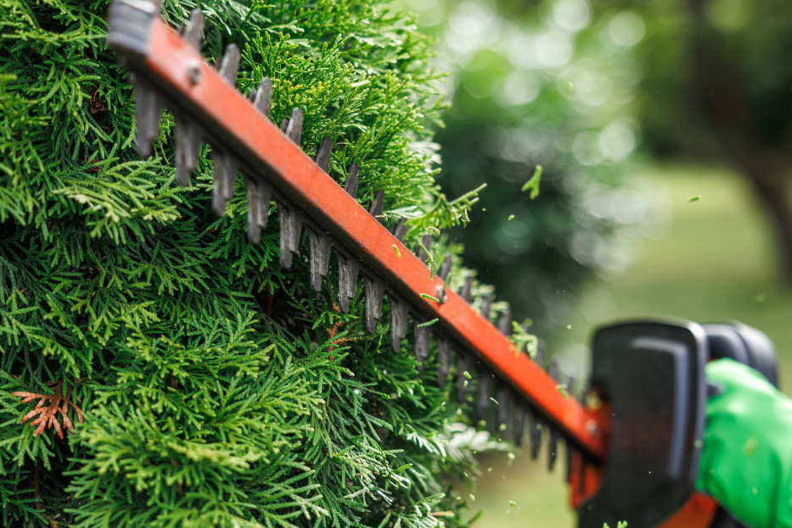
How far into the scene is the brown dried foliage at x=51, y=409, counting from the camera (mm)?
From where the picture was taken, the brown dried foliage at x=51, y=409 is about 457 millimetres away.

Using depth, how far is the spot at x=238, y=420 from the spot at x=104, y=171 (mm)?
The 3D distance between the spot at x=238, y=420 and the spot at x=104, y=171 comes to 149 millimetres.

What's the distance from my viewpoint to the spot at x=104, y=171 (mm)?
The estimated depth of the spot at x=104, y=171 from the camera is 455 millimetres.

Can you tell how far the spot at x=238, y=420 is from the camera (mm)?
The range from the camera to the spot at x=238, y=420 is 446 millimetres.

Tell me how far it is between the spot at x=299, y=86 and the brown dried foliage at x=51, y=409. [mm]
The 3D distance between the spot at x=299, y=86 and the brown dried foliage at x=51, y=409 comes to 217 millimetres.

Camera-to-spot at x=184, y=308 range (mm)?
Along the camera's viewing axis, the spot at x=184, y=308 is 479 millimetres out.

